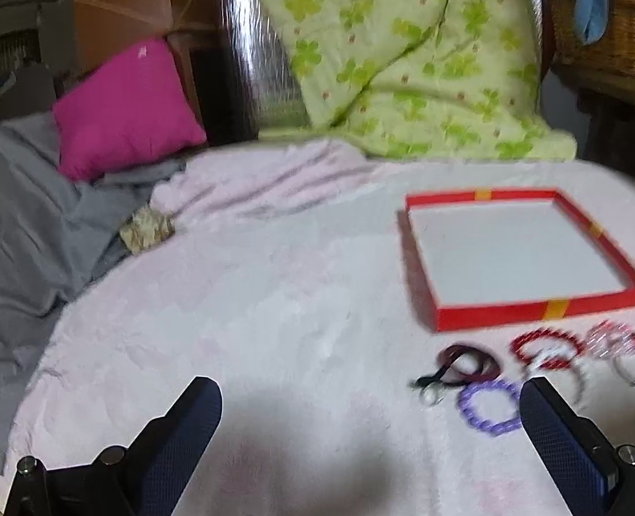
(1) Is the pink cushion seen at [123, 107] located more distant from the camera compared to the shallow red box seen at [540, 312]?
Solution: yes
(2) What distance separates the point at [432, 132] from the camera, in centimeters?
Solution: 82
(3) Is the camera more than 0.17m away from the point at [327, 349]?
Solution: yes
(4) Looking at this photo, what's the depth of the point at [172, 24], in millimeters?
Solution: 756
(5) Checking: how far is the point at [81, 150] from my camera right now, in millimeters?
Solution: 664
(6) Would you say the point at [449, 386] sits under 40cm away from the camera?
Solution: yes
